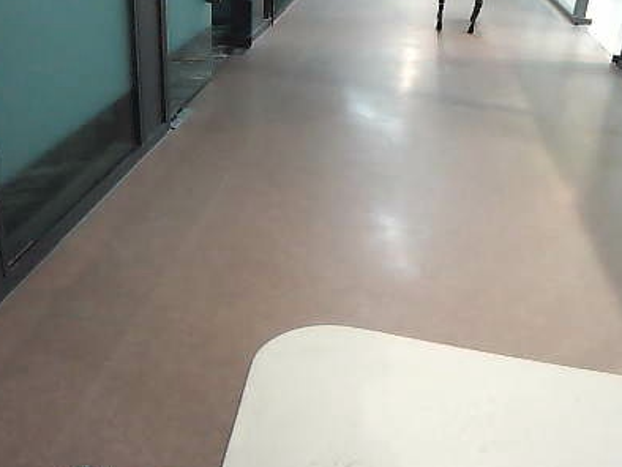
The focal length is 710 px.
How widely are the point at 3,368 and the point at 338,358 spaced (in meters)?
1.351

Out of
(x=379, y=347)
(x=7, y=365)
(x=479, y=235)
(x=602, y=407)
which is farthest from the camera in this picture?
(x=479, y=235)

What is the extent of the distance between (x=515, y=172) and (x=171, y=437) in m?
1.802

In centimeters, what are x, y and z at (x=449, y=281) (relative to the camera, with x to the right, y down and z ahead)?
(38.5, 13.4, 197.0)

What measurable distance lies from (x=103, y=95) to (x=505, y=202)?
136.2cm

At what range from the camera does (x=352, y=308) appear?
1824mm

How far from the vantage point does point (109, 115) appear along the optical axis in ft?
7.578

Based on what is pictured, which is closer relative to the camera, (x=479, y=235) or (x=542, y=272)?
(x=542, y=272)

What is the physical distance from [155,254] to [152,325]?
1.127 ft

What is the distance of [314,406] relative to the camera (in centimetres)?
36.9

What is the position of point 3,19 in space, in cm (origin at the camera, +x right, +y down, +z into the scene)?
(-67.4, -47.2, 165.7)

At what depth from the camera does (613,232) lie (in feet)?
7.580

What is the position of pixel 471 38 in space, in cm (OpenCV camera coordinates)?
(108.5, -132.2, 480.1)

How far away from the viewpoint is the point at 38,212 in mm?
1968

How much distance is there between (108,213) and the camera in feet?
7.302

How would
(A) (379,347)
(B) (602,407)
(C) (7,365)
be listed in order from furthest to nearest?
(C) (7,365)
(A) (379,347)
(B) (602,407)

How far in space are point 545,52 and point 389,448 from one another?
4.650m

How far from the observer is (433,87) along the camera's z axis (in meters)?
3.707

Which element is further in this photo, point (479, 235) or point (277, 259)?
point (479, 235)

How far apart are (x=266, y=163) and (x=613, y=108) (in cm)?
197.9

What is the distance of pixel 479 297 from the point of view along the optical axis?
6.237ft

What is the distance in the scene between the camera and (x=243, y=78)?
3626 millimetres

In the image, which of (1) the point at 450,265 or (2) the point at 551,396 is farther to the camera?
(1) the point at 450,265
